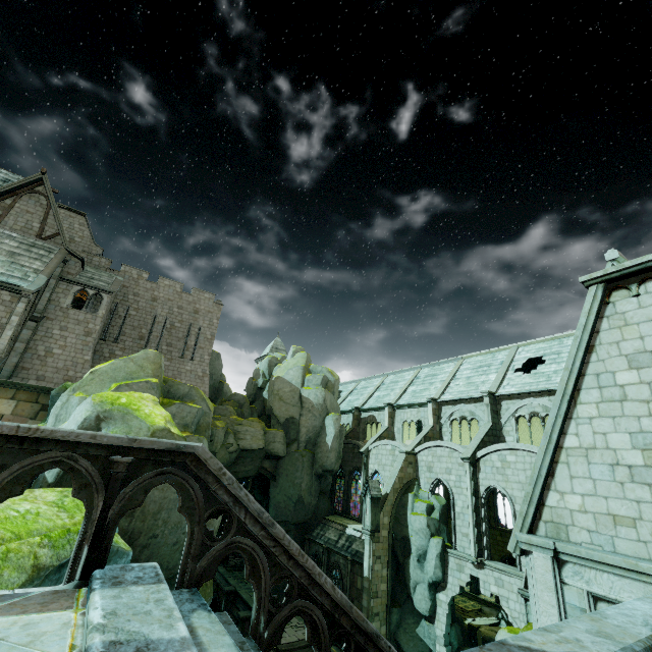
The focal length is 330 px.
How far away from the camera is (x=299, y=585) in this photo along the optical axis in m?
3.85

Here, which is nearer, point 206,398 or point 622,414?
point 622,414

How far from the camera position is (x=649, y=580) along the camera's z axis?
5895mm

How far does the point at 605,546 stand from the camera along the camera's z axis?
6719 millimetres

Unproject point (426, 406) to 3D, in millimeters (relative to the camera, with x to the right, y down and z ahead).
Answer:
(10090, 8144, 32781)

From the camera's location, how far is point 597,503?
276 inches

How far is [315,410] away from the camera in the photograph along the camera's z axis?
111ft

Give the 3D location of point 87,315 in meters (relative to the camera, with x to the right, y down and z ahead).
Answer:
(-18.78, -0.84, 25.62)

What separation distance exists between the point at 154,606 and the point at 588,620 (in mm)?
3795

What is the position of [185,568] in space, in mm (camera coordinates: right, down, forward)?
(-1417, 2459, 3299)

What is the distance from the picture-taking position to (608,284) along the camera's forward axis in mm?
7969

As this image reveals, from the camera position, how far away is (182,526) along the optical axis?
10914 millimetres

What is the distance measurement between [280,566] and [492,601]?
44.0 m

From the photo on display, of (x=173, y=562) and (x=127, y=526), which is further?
(x=173, y=562)

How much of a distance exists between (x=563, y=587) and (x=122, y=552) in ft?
29.8

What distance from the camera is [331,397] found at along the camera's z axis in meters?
35.6

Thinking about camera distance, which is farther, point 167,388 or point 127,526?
point 167,388

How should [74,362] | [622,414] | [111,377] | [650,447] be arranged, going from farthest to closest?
1. [74,362]
2. [111,377]
3. [622,414]
4. [650,447]

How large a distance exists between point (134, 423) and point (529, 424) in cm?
2594

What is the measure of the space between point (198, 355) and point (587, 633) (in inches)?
1289

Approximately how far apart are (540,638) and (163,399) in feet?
67.1

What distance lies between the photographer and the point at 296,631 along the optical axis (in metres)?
25.7

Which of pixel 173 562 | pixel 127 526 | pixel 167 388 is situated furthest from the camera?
pixel 167 388
